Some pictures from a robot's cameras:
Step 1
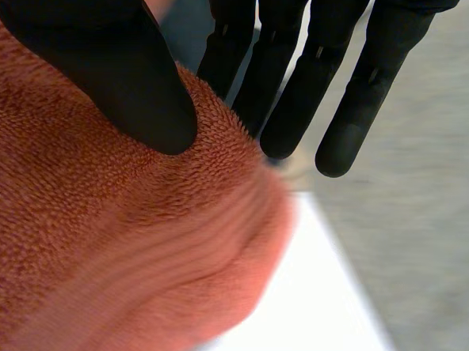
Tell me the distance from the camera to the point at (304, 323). About 30.6 centimeters.
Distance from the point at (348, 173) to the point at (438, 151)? About 15.6 centimeters.
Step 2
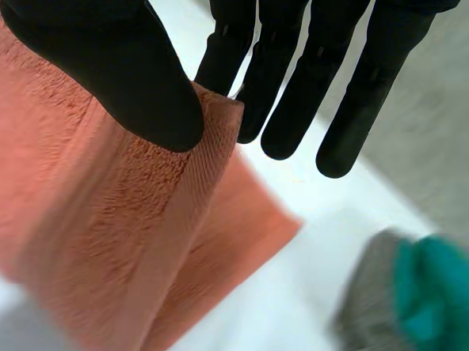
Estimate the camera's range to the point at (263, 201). About 34.4 centimeters.
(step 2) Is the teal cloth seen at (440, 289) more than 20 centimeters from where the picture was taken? Yes.
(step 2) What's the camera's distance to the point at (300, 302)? About 28.4 centimeters.
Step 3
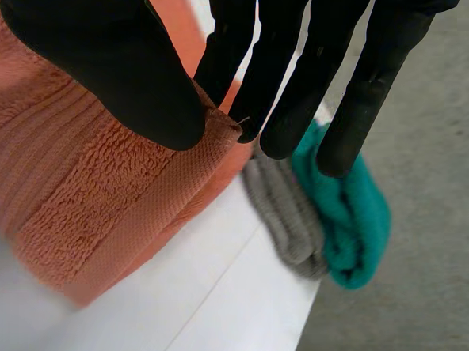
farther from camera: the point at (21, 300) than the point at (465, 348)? No.
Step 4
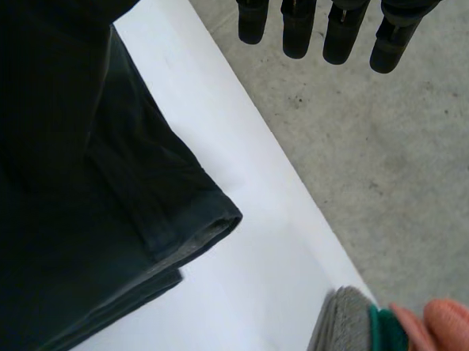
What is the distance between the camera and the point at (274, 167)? About 49.2 centimeters.
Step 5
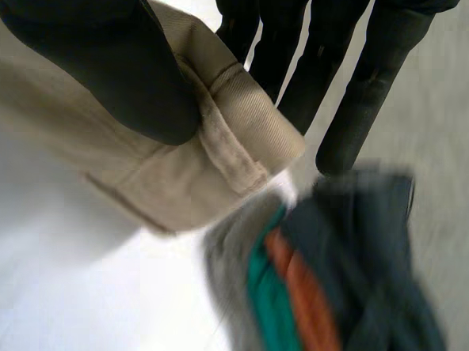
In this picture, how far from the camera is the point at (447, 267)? About 66.9 centimeters.
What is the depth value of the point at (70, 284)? About 20.2 centimeters.
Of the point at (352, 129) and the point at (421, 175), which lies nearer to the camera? The point at (352, 129).
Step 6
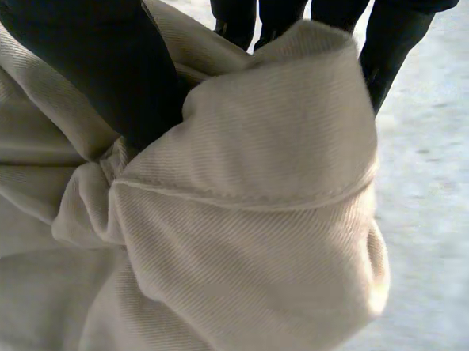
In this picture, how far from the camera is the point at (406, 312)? About 51.6 centimeters.
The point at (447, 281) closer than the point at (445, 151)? Yes.
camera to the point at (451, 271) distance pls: About 54.7 centimeters.
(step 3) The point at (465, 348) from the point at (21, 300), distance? About 100.8 centimeters.
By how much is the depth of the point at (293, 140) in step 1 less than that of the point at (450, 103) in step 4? 33.7 centimeters.
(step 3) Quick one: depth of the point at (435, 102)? About 59.3 centimeters.
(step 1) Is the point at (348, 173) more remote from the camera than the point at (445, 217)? Yes.
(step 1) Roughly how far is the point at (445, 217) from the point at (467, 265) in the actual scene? About 7.4 centimeters.
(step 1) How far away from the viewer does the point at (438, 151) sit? About 52.0 centimeters.
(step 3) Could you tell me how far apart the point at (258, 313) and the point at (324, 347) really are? About 89.6 centimeters.
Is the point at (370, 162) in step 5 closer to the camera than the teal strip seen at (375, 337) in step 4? No.
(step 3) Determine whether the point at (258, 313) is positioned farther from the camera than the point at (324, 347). No.
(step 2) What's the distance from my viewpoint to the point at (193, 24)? About 55.2 centimeters.
